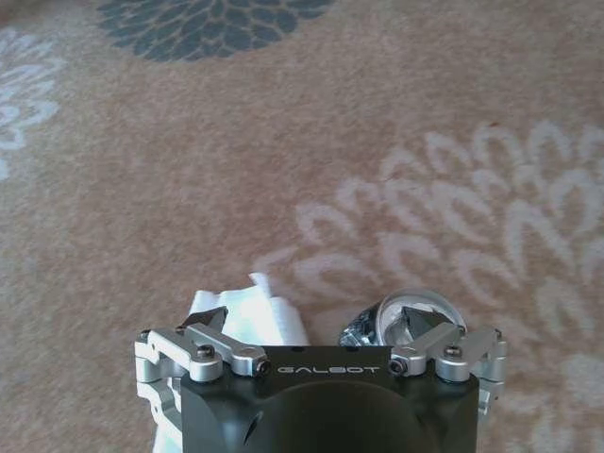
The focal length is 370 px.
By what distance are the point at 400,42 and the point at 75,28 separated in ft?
1.496

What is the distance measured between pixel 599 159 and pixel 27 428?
47.4cm

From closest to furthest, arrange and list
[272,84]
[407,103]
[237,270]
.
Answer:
[237,270] → [407,103] → [272,84]

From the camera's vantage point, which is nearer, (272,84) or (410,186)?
(410,186)

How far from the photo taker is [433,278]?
0.874 feet

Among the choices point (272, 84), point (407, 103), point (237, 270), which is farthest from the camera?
point (272, 84)

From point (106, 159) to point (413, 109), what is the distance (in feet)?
1.026

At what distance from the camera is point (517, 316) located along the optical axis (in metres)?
0.245

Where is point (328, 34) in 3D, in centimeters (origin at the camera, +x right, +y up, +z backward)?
(3.8, 23.4, -43.9)

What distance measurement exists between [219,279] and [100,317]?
96 mm

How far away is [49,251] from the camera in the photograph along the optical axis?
0.322 m

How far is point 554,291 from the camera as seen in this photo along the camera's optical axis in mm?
250

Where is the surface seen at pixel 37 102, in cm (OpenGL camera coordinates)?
(-31.5, 15.4, -44.2)

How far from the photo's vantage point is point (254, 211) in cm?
31.7

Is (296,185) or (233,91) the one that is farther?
(233,91)

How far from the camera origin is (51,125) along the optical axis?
0.416 m

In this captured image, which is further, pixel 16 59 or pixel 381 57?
pixel 16 59

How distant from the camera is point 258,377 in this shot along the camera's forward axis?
122mm

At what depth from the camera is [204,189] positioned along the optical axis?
0.338 m

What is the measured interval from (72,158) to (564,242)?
455mm

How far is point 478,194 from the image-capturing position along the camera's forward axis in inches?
11.72

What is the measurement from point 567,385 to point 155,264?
0.979 feet

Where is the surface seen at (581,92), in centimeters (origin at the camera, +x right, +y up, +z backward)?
(26.5, 12.8, -34.0)
